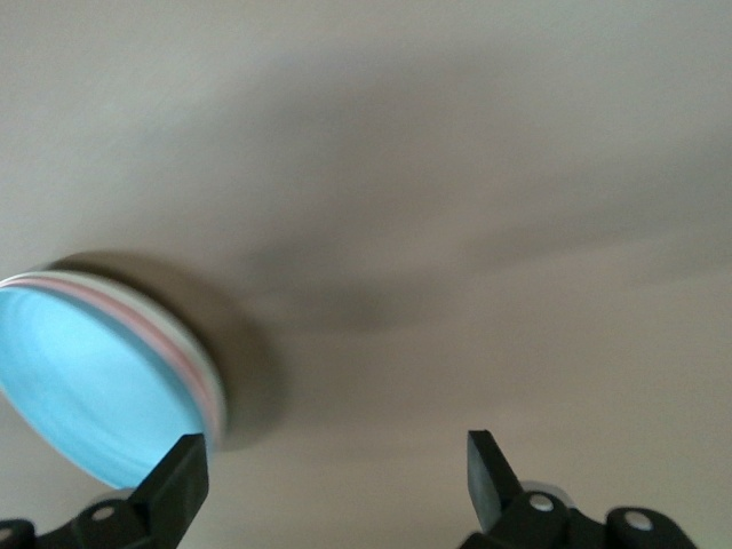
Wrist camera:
Could you check if the point at (x=21, y=156) is closer to the camera than 50 centimetres? Answer in JSON.
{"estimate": true}
Estimate depth: the point at (x=558, y=304). Give it in centimeters. Answer in JSON.
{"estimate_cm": 25.2}
Can you see whether the point at (x=659, y=34) or the point at (x=538, y=249) is farther from the camera? Answer in JSON.
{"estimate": "point at (x=538, y=249)"}
